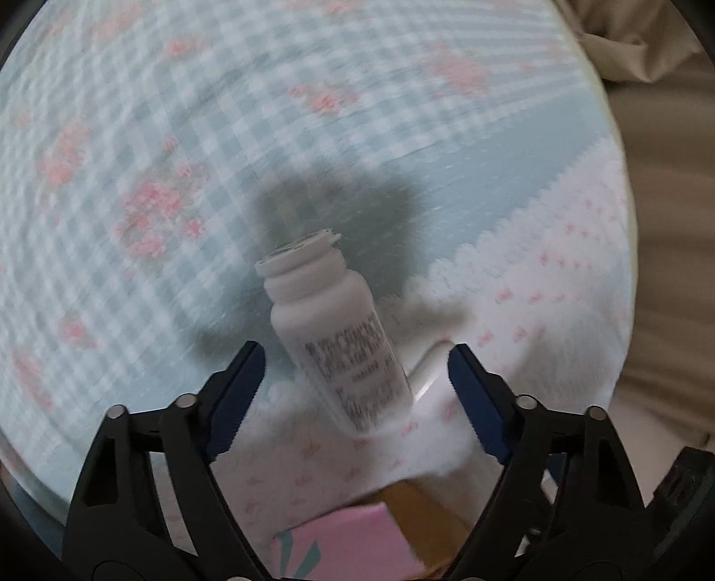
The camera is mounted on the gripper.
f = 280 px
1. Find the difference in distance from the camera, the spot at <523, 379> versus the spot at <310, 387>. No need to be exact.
The spot at <523, 379> is 3 inches farther back.
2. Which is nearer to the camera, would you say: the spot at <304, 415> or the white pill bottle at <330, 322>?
The white pill bottle at <330, 322>.
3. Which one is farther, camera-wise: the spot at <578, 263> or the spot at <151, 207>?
I'd go with the spot at <578, 263>.
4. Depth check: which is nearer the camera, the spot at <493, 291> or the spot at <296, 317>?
The nearer one is the spot at <296, 317>.
